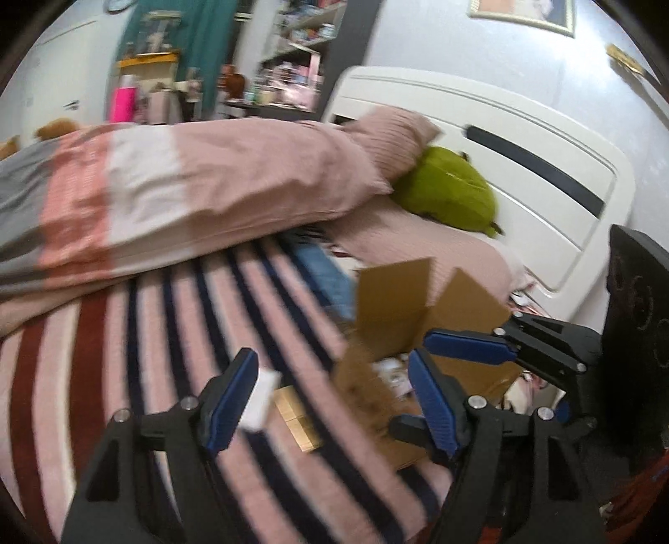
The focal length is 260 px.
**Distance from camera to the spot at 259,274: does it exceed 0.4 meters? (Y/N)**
Y

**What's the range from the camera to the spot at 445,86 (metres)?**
0.689

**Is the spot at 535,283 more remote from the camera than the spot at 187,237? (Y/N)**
Y

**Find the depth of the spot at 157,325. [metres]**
0.326

